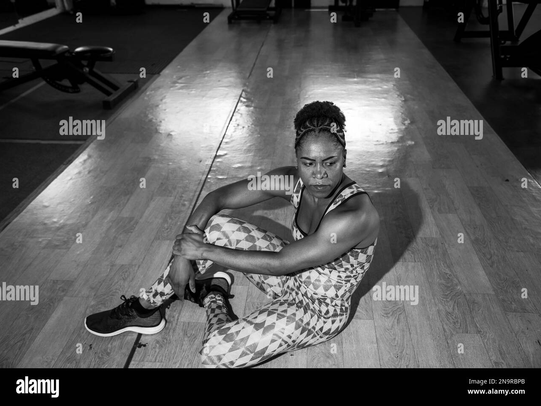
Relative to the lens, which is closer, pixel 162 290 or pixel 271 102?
pixel 162 290

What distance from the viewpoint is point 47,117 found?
14.1 feet

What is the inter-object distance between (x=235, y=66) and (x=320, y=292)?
4.50 m

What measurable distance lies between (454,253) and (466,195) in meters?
0.66

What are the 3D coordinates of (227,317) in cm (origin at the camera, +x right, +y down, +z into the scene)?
(-17, 45, 192)

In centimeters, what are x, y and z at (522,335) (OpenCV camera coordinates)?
(103, 54, 201)

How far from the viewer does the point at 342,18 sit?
8.26 meters

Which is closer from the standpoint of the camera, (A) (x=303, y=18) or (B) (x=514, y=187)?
(B) (x=514, y=187)

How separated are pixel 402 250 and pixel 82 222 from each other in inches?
70.7

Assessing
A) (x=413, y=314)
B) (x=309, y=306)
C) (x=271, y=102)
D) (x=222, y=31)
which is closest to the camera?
(x=309, y=306)

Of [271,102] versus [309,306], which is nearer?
[309,306]

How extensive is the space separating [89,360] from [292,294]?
844 mm

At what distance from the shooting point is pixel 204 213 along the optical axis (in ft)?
6.37

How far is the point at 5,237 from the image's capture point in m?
2.69

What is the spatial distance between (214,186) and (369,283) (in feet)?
4.35

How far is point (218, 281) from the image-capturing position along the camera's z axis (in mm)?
2236

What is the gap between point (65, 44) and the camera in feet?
22.1

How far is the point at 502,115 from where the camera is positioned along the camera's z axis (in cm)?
427

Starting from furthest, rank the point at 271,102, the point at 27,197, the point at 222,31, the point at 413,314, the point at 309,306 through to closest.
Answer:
the point at 222,31
the point at 271,102
the point at 27,197
the point at 413,314
the point at 309,306

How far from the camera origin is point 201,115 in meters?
4.40

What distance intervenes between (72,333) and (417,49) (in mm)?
5726

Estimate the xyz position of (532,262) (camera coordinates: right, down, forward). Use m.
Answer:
(1.29, 0.29, 2.43)

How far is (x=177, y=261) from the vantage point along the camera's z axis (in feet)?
5.94
